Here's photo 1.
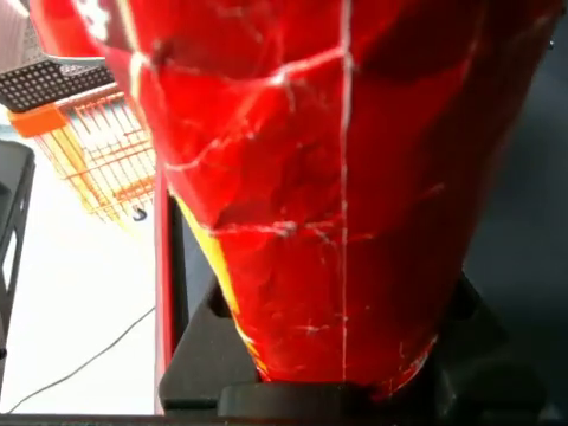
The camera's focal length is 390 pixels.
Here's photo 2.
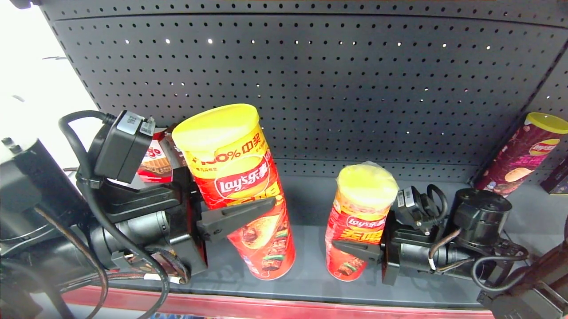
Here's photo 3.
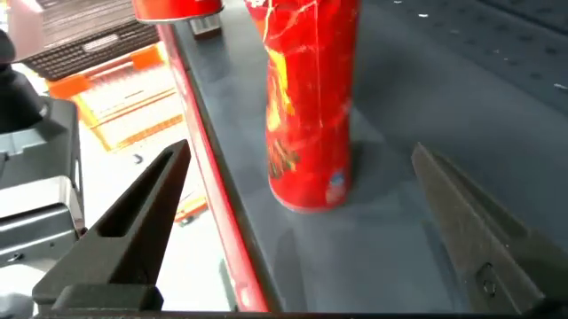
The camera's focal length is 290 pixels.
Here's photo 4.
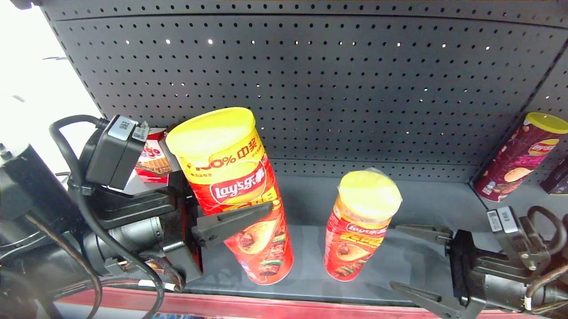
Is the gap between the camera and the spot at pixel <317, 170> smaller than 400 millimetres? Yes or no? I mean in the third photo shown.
yes

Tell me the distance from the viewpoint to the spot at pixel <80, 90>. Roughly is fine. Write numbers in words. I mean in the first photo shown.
six hundred thirty-four millimetres

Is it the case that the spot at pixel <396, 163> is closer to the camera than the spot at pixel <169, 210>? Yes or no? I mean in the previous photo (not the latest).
no

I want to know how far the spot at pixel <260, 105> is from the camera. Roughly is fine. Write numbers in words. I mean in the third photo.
three hundred thirteen millimetres

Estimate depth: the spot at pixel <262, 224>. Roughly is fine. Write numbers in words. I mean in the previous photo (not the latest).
two hundred twenty-three millimetres

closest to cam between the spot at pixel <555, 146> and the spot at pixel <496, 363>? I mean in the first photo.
the spot at pixel <496, 363>

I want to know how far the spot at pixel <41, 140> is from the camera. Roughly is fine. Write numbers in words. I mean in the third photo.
four hundred twenty-five millimetres

